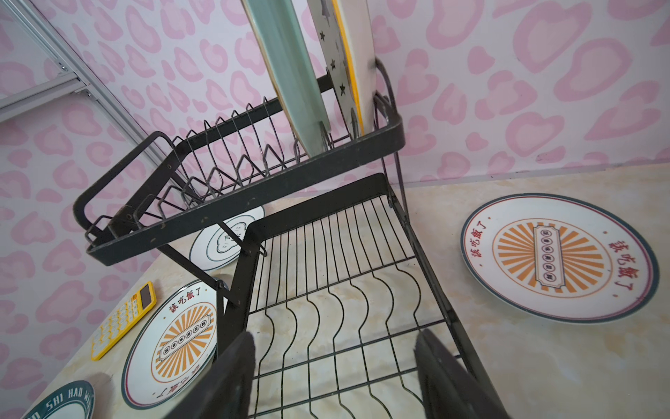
Distance of the spot at (281, 288) from the lens? -> 15.9 inches.
I need to know which of the spot at (424, 343) and the spot at (98, 60) is farther from the camera. -> The spot at (98, 60).
depth from camera for the spot at (221, 124) -> 12.7 inches.
Which is nearer to the camera, would you say: the spot at (347, 244) or the spot at (177, 84)? -> The spot at (347, 244).
